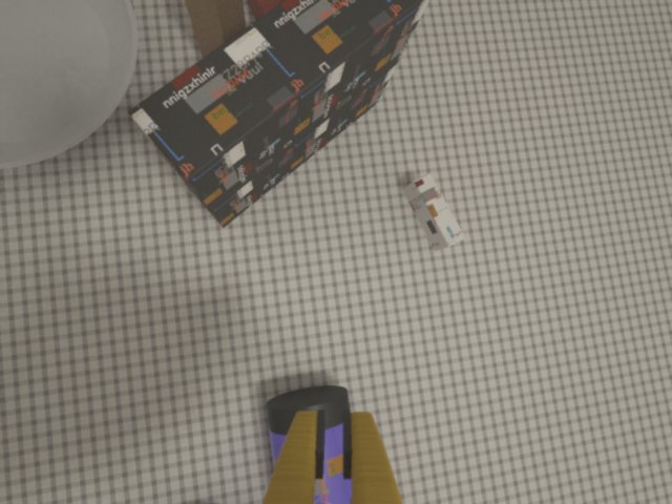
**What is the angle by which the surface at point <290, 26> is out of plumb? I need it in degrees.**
90

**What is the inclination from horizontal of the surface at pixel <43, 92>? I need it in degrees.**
0

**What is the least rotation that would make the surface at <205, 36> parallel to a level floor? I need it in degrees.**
90

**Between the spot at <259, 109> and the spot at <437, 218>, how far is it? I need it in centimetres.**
16

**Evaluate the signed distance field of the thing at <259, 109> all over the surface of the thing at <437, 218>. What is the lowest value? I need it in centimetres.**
6

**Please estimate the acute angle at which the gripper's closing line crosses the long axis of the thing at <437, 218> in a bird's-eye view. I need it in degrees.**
61

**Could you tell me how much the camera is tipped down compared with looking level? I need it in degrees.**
80

